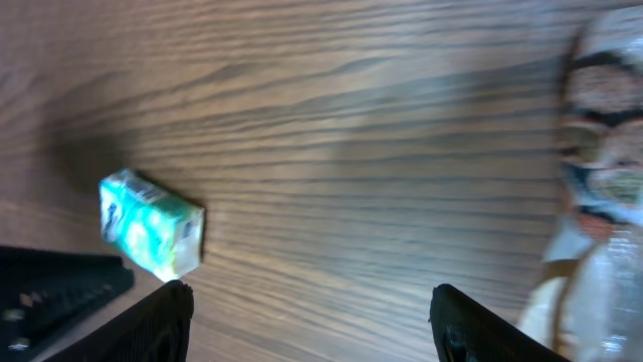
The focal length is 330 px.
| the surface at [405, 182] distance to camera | 0.16 metres |
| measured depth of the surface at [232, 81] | 0.18 metres |
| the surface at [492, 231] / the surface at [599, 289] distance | 0.04 metres |
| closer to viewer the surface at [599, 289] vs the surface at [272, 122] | The surface at [599, 289] |
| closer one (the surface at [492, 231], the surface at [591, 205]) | The surface at [591, 205] |
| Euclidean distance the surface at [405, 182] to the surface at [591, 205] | 0.07 metres |
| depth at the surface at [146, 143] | 0.22 metres |
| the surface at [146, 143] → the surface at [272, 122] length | 0.10 metres |
